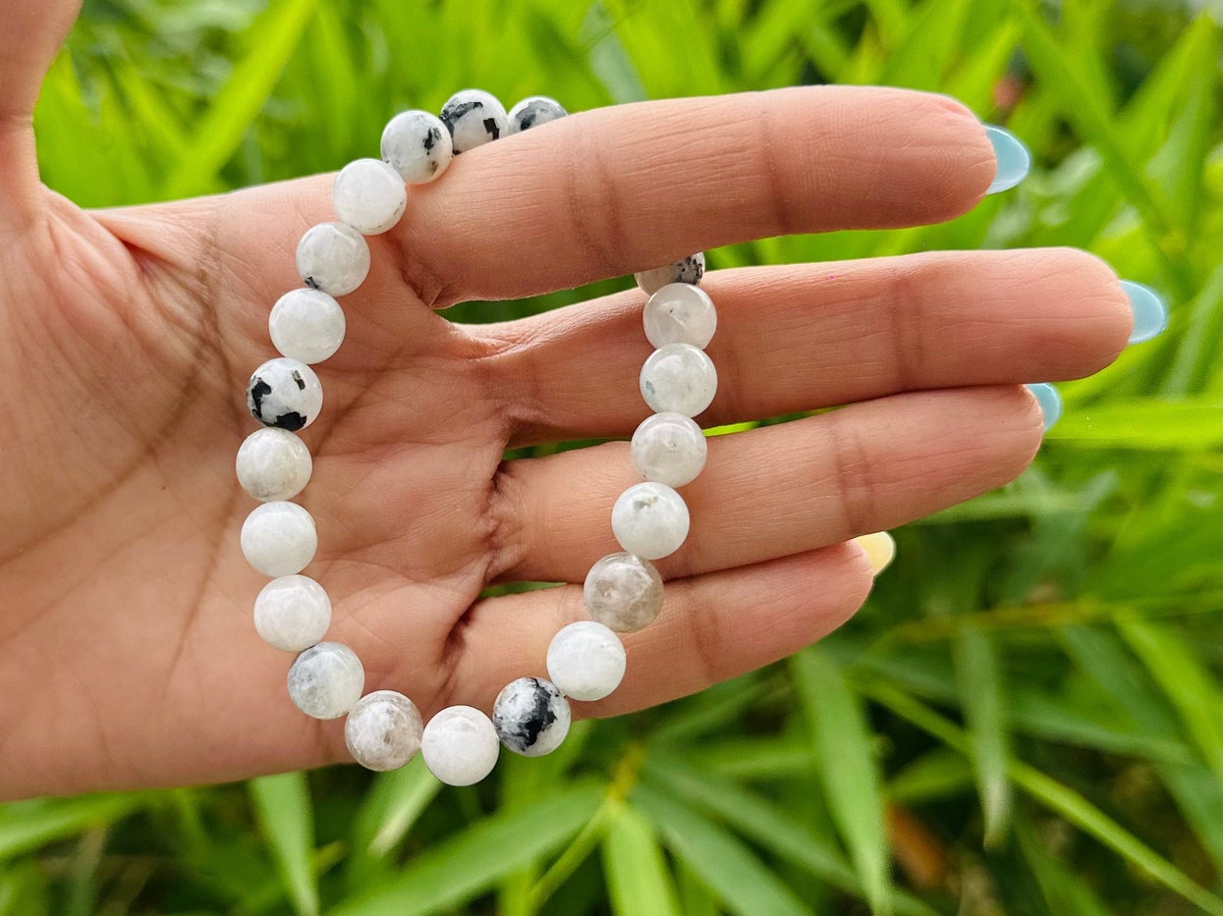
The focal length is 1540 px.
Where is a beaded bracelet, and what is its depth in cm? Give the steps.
Position in the image: (288, 471)
Edges: (447, 102), (470, 782)
Apparent size = sqrt((470 - 447)^2 + (782 - 102)^2) = 680 px
True size: about 6.9 cm
Depth = focal length * true size / apparent size = 1540 * 6.9 / 680 = 15.6 cm
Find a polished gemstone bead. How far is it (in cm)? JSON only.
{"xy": [623, 593], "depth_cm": 15.5}
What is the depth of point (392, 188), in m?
0.151
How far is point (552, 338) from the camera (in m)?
0.162
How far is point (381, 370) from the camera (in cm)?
16.3
